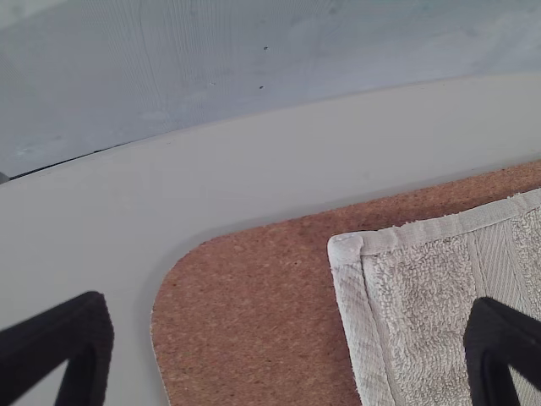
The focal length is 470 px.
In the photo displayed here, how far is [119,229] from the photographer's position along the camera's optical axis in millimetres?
178

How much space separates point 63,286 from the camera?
17.1 cm

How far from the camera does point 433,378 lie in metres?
0.18

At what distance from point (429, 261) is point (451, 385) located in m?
0.06

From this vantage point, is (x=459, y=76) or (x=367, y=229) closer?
(x=367, y=229)

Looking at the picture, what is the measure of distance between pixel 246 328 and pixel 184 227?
46 mm

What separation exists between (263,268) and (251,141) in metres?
0.05

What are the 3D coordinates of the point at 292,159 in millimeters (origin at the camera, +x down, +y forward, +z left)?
(-21, 190, 0)

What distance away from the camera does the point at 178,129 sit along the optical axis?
189mm

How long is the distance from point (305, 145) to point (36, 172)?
120 mm

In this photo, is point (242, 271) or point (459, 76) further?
point (459, 76)

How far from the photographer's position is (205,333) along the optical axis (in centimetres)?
17.3

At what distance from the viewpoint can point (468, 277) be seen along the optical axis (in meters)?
0.19

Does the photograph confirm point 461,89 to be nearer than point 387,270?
No

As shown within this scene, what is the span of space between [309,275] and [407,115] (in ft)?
0.27

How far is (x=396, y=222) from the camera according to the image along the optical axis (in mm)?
188

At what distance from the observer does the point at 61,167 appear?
0.18m

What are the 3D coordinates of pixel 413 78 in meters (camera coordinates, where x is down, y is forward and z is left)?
(-0.061, 0.202, -0.056)

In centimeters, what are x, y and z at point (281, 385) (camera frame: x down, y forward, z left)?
(6.8, 17.2, 0.4)

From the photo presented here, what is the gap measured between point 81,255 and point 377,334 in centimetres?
12.4

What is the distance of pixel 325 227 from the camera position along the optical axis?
0.18 metres
